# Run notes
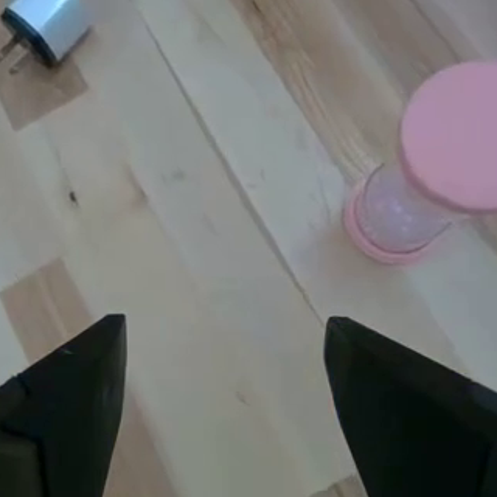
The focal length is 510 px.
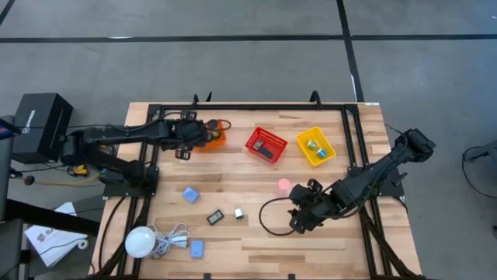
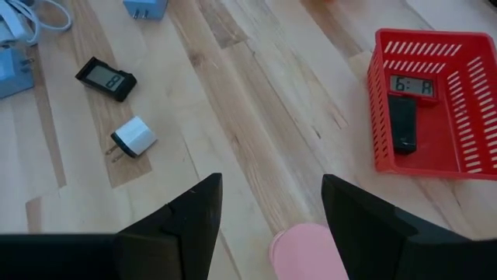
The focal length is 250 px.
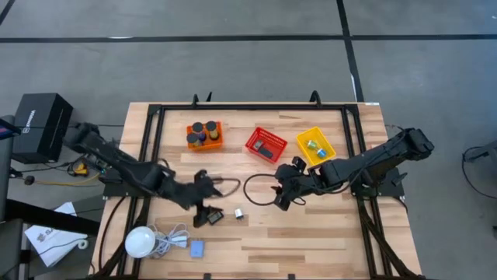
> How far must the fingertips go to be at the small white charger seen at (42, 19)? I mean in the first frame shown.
20.6 cm
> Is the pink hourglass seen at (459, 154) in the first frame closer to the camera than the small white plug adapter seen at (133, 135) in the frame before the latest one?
yes
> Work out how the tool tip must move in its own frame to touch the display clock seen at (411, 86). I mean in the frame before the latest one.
17.2 cm right, 1.4 cm up, 19.1 cm forward
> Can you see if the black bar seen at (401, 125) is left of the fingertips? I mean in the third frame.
no
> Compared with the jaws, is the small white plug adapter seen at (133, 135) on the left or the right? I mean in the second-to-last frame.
left
